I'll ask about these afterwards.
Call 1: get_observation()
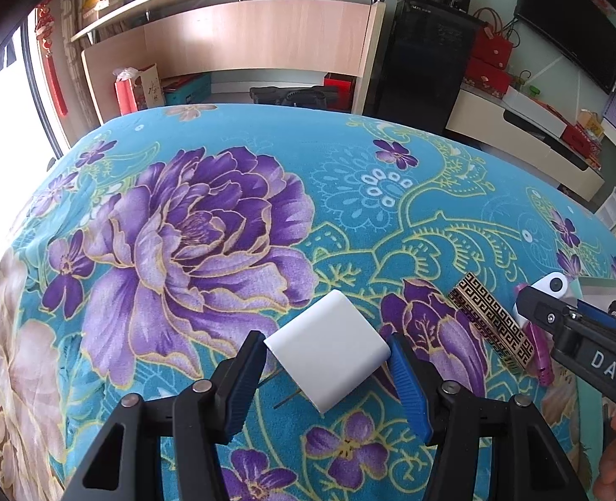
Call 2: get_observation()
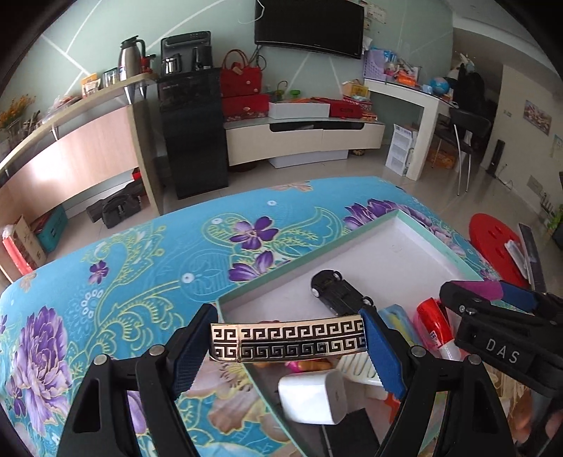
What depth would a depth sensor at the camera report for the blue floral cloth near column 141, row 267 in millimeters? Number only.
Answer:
245
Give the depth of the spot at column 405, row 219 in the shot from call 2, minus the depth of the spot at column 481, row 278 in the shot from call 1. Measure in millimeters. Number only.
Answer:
136
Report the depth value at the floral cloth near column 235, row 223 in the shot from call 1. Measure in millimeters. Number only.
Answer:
177
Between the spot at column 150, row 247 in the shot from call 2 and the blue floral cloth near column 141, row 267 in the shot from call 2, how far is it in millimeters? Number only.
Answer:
36
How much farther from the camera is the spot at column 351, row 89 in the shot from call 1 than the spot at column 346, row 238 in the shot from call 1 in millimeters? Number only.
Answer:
928
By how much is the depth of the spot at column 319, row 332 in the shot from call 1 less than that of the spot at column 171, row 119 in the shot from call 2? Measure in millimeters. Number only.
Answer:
718
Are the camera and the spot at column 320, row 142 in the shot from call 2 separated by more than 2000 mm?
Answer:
No.
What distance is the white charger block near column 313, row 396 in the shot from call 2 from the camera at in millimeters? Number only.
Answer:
125
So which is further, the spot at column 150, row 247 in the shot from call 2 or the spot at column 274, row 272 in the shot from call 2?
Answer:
spot at column 150, row 247 in the shot from call 2
